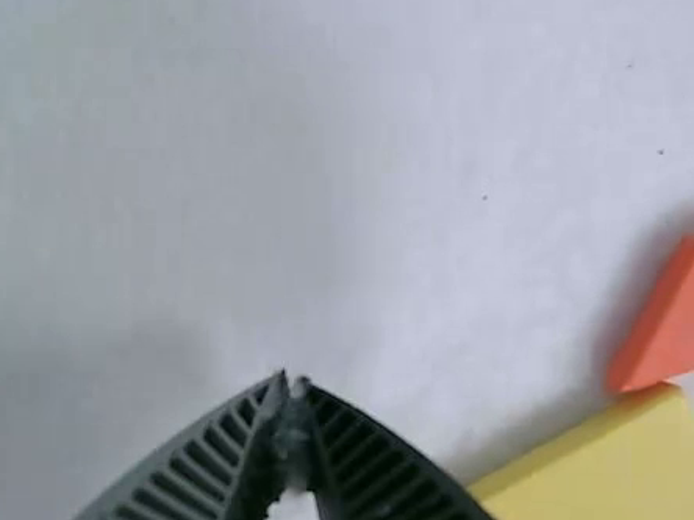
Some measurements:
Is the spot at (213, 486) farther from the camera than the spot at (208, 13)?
no

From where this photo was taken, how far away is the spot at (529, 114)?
roughly 14.6 cm

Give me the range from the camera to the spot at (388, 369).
roughly 14.4 cm

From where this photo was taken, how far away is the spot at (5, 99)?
roughly 14.1 cm

